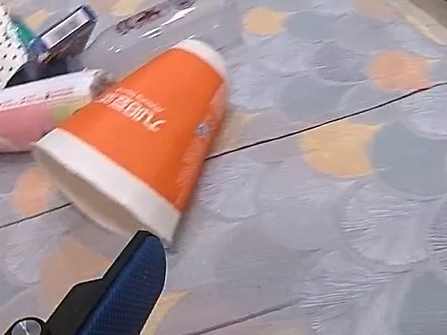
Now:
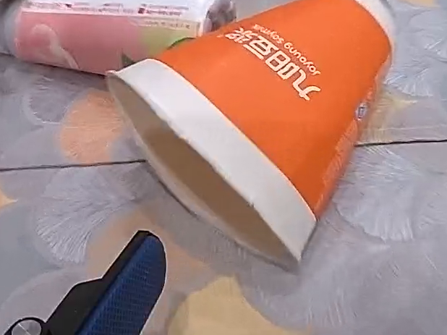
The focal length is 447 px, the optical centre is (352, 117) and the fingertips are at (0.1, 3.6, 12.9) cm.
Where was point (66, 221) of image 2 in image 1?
[25, 257]
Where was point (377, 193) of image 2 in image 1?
[229, 187]
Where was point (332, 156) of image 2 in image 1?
[182, 166]
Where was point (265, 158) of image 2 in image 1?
[136, 178]
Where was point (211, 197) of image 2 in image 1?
[112, 215]
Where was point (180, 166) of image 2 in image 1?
[90, 200]
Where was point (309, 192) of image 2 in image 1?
[170, 194]
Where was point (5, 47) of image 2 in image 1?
out of view
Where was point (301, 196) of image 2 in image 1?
[164, 198]
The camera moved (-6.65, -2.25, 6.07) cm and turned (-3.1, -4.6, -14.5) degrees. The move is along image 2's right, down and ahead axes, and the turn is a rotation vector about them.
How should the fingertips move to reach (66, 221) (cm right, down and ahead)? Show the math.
Same point in image 1: (25, 257)
Lens distortion: large, but it has little effect on this depth
Without the rotation = (25, 257) rotated by (3.1, 4.6, 14.5) degrees = (60, 148)
Parallax in y = 148 − 221 = -73 px
Pixels from centre = 148 − 117 = 31 px
Depth = (focal length × move down − pixels from centre × move ahead) / parallax = (447 × (-2.25) − 31 × 6.07) / (-73) = (-1005.75 − 188.17) / (-73) = -1193.92 / (-73) = 16.4 cm
Right of the camera ≈ -12.6 cm
Down from the camera ≈ 4.6 cm
From the fingertips = (right, down, depth) − fingertips = (-12.6, 4.6, 16.4) − (0.1, 3.6, 12.9) = (-12.7, 1.0, 3.5) cm
Between the fingers? no
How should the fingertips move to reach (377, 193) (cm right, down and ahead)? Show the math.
Same point in image 1: (229, 187)
Lens distortion: small
Without the rotation = (229, 187) rotated by (3.1, 4.6, 14.5) degrees = (257, 134)
Parallax in x = 257 − 377 = -120 px
Pixels from centre = 257 − 352 = -95 px
Depth = (focal length × move right − pixels from centre × move ahead) / parallax = (447 × (-6.65) − (-95) × 6.07) / (-120) = (-2972.55 − (-576.65)) / (-120) = -2395.9 / (-120) = 20.0 cm
Right of the camera = (x − centre x) × depth / focal length = (377 − 352) × 20.0 / 447 = 1.1 cm
Down from the camera = (y − centre y) × depth / focal length = (193 − 117) × 20.0 / 447 = 3.4 cm
From the fingertips = (right, down, depth) − fingertips = (1.1, 3.4, 20.0) − (0.1, 3.6, 12.9) = (1.0, -0.2, 7.1) cm
Between the fingers? no
